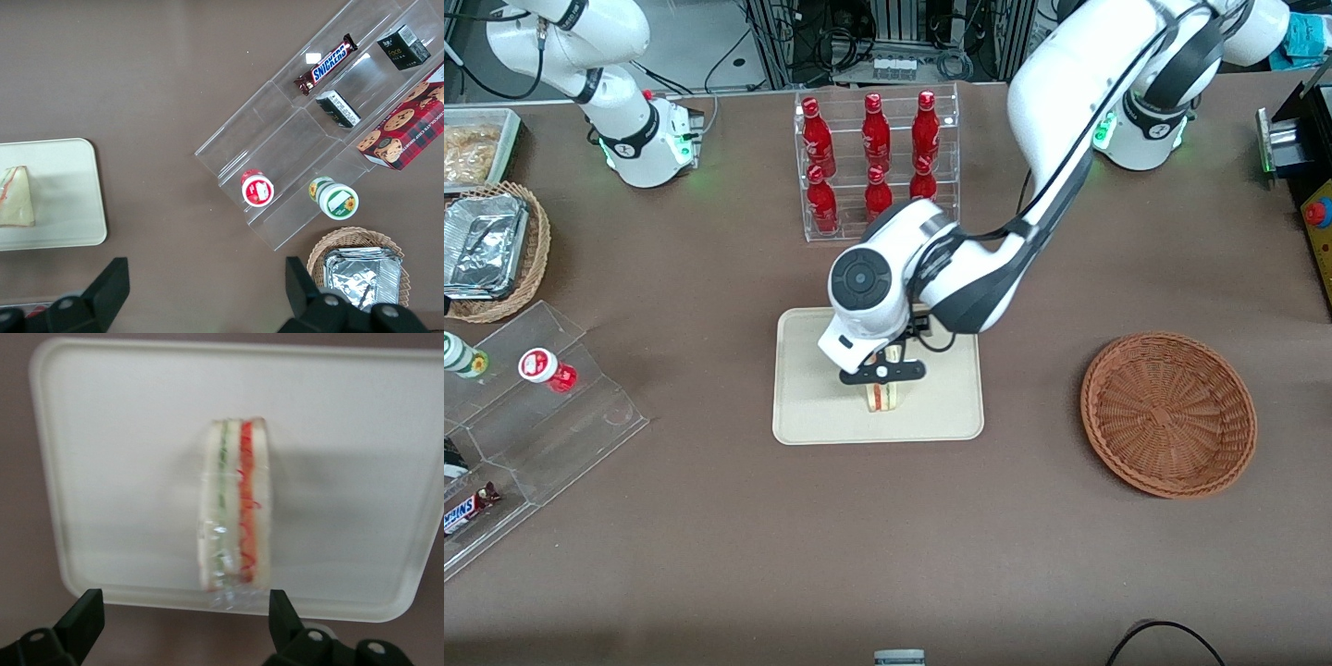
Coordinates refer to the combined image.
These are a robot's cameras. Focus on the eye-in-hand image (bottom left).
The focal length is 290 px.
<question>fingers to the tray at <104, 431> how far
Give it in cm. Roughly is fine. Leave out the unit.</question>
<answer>18</answer>
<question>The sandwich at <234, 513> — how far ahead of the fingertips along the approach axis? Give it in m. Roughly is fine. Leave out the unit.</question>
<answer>0.04</answer>
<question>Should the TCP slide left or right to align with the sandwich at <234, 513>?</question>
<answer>right</answer>
